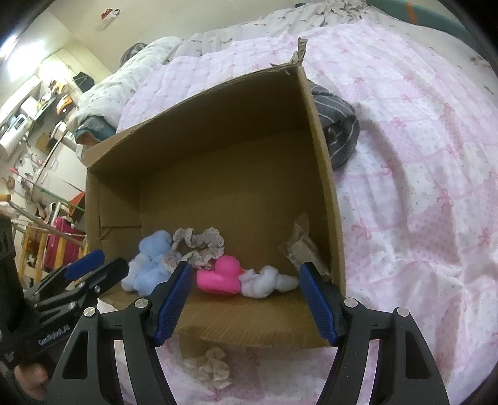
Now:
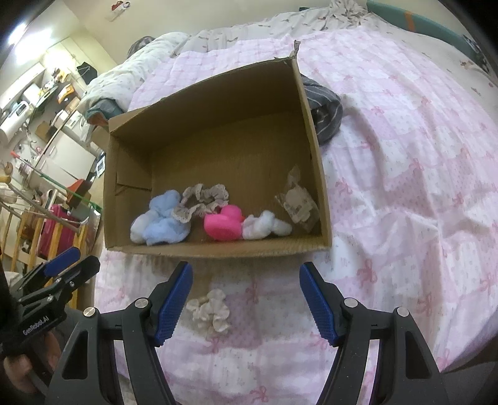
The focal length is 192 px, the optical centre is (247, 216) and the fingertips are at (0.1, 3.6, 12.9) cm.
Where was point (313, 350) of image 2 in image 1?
out of view
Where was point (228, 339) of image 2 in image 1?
[231, 390]
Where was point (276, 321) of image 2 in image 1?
[279, 381]
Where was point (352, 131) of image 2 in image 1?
[369, 151]
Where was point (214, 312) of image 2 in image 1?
[213, 372]
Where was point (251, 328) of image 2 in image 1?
[253, 385]
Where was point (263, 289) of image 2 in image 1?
[265, 355]
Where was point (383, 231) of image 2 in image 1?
[404, 288]
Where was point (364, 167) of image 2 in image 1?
[385, 200]
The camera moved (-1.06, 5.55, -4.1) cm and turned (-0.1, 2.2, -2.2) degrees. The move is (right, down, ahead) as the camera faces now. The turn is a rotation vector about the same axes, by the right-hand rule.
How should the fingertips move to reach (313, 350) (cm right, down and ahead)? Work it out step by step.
Match in image 1: out of view, so can't triangulate
Depth ≈ 15.3 cm
Right of the camera ≈ 6.8 cm
Down from the camera ≈ 13.8 cm
From the fingertips = (right, down, depth) − fingertips = (6.8, 13.8, 15.3) − (0.1, 3.6, 12.9) = (6.7, 10.2, 2.4) cm
Is that point where the fingertips would close? no
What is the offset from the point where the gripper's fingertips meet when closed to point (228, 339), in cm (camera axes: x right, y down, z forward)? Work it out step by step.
Match in image 1: (231, 390)
Lens distortion: too large to triangulate
Depth ≈ 19.0 cm
Right of the camera ≈ -2.2 cm
Down from the camera ≈ 14.3 cm
From the fingertips = (right, down, depth) − fingertips = (-2.2, 14.3, 19.0) − (0.1, 3.6, 12.9) = (-2.3, 10.7, 6.1) cm
Is that point where the fingertips would close? no
